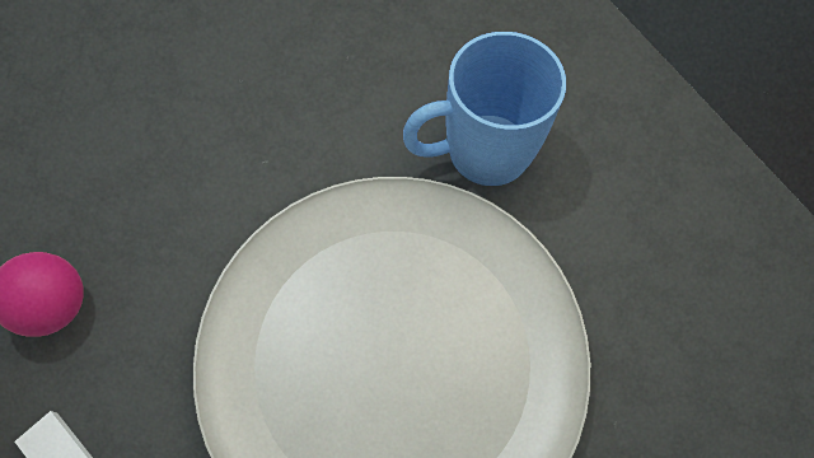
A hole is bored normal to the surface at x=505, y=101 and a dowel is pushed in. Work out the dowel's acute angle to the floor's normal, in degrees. 83°
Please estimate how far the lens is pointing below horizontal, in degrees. 67°
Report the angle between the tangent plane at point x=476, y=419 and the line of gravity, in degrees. 90°
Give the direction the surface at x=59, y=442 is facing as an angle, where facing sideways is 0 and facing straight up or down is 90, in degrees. 90°
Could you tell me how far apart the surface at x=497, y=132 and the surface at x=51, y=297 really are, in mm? 307mm
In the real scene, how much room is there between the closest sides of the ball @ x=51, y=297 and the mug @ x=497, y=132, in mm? 242mm
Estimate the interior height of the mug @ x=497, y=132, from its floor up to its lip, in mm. 92mm
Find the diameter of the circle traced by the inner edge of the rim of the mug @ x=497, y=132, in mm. 72mm
